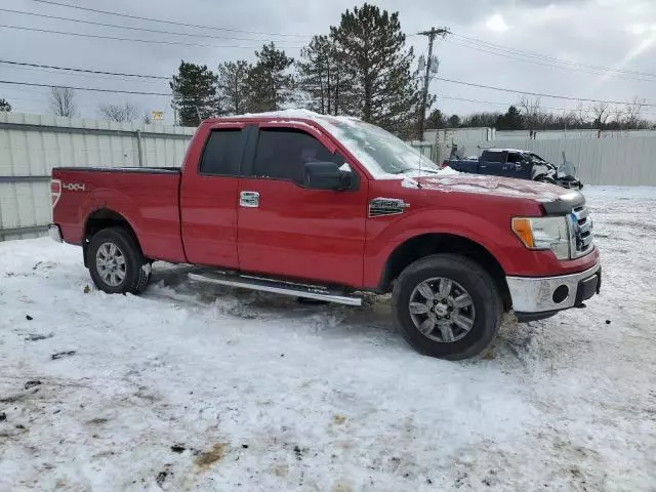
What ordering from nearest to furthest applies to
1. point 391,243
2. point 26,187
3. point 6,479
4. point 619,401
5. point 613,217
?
point 6,479, point 619,401, point 391,243, point 26,187, point 613,217

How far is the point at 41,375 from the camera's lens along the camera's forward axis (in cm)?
363

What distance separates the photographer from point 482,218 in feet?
12.2

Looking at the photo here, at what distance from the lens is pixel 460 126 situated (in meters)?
71.6

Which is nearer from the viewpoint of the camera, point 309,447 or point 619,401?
point 309,447

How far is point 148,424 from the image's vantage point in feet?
9.79

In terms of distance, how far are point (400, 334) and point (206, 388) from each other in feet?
5.74

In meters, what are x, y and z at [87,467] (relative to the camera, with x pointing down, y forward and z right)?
(1.13, 2.54, -1.22)

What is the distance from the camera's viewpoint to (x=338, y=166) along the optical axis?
428 cm

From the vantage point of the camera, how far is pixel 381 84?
28.1 m

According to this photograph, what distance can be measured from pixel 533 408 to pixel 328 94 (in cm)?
2828

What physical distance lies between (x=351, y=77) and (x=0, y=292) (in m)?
25.4

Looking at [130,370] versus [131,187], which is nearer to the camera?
[130,370]

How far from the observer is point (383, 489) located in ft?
8.07

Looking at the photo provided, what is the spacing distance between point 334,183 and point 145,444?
2340 mm

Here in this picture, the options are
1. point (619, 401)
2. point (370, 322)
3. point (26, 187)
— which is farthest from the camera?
point (26, 187)

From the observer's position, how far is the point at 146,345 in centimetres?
423

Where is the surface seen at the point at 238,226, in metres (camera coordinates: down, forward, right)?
(-0.19, 4.75, -0.85)

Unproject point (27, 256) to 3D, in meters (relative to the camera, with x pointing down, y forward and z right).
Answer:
(0.16, 7.47, -4.49)

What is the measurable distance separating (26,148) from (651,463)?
10015 mm

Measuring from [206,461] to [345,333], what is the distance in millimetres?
2110

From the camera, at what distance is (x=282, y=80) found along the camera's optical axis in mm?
36344

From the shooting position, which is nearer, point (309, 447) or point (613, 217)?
point (309, 447)
